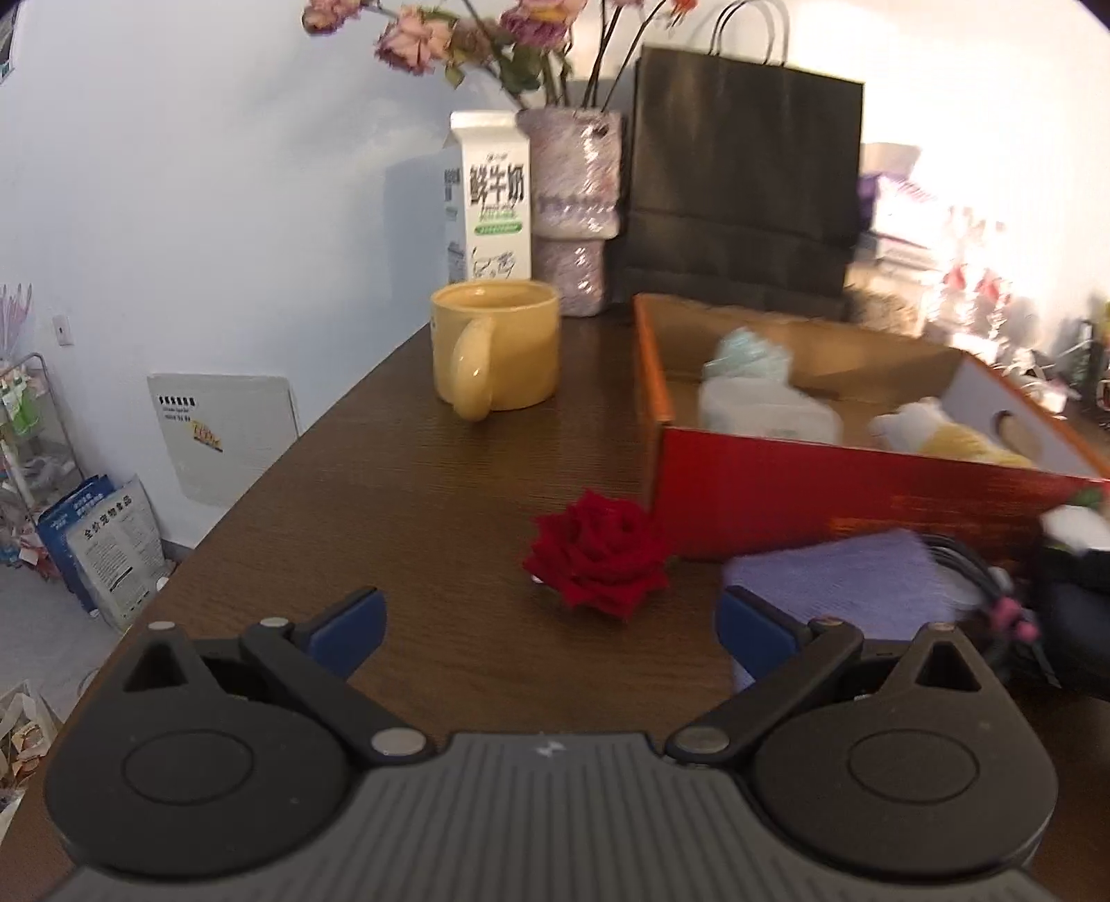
Prompt: Would you mind estimating how wide the yellow mug is in inches? Number only.
Response: 3.6

Prompt: For this photo, is the yellow mug or the red cardboard box closer to the camera?
Response: red cardboard box

Prompt: How wide is the red rose from the gripper's point of view in inches? Number only.
Response: 2.1

